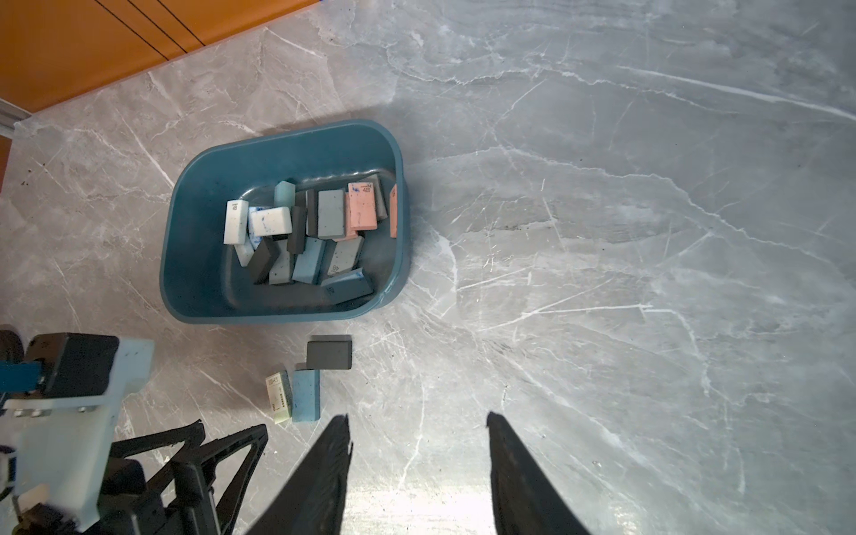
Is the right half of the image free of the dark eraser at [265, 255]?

yes

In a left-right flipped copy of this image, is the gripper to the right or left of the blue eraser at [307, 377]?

left

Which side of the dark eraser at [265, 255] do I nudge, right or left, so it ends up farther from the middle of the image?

right

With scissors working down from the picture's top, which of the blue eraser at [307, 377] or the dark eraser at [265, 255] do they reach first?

the dark eraser

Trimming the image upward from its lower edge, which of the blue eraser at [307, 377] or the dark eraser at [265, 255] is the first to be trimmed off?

the blue eraser

